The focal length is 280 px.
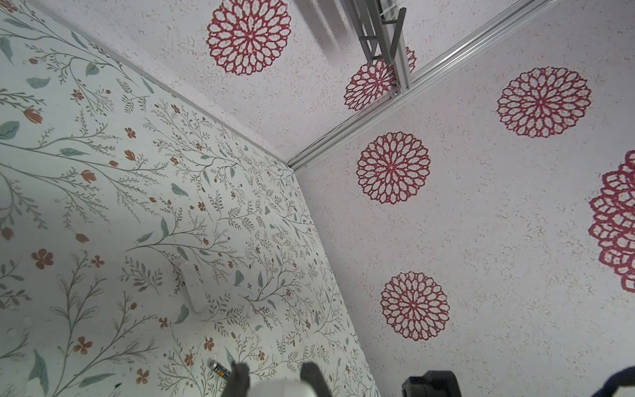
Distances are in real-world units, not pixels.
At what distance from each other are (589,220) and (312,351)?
0.68 meters

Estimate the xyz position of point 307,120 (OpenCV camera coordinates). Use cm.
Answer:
(-3.7, -21.7, 85.8)

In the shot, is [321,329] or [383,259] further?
[383,259]

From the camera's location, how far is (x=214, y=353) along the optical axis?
33.2 cm

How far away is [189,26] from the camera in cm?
49.2

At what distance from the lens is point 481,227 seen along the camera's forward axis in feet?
2.58

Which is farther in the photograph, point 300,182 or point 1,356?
point 300,182

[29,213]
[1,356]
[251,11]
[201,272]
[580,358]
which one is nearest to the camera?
[1,356]

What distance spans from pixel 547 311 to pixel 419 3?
712 millimetres

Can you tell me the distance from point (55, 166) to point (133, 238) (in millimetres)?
103

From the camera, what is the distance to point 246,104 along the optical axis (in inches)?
27.59

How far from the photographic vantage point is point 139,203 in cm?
33.4

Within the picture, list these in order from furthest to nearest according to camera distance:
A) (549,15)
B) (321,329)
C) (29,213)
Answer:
(549,15), (321,329), (29,213)

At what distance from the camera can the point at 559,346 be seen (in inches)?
27.23

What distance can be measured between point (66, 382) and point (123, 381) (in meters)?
0.05

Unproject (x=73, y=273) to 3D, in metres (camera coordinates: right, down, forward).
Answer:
(-0.228, 0.065, 0.231)

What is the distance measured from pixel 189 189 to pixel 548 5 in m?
0.97

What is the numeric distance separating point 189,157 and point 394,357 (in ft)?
2.37

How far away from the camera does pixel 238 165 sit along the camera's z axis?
24.23 inches

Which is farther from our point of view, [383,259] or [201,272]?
[383,259]

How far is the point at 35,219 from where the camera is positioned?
0.22 meters

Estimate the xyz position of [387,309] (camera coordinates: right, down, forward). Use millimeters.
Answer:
(194, 299, 826)

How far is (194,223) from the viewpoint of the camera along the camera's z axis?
409mm
